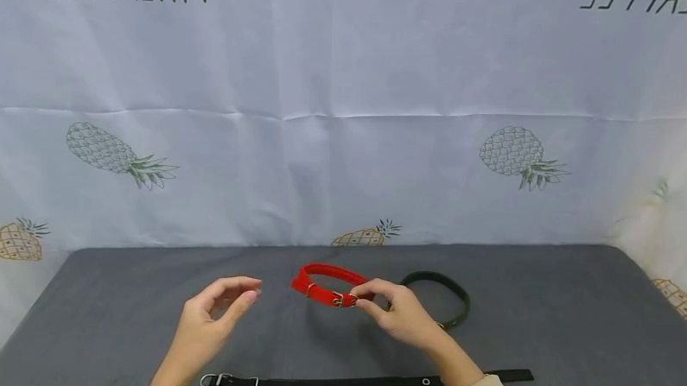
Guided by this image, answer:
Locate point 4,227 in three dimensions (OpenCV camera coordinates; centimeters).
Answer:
(-59.2, 6.5, 66.4)

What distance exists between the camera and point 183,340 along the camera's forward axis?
1.208 feet

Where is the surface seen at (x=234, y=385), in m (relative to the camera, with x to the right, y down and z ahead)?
(-0.140, 0.274, 0.477)

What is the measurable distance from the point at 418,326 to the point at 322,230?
12.19 inches

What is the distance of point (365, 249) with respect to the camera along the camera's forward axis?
726mm

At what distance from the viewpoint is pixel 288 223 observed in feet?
2.212

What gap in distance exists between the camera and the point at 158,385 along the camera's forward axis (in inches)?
13.67

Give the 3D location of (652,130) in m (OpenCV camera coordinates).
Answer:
(0.445, -0.099, 0.609)

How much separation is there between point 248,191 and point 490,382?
438mm

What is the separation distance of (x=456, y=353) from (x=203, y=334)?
26.0cm

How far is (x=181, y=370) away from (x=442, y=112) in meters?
0.477

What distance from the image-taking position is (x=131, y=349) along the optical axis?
0.529 meters

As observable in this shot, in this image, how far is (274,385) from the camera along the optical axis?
480 mm

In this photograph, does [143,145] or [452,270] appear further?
[452,270]

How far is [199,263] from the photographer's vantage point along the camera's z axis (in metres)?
0.683

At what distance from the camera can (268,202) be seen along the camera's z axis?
638 millimetres

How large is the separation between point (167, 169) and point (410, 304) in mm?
429

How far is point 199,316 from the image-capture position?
1.253 feet

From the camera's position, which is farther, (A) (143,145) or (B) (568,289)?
(B) (568,289)

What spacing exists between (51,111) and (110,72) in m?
0.116
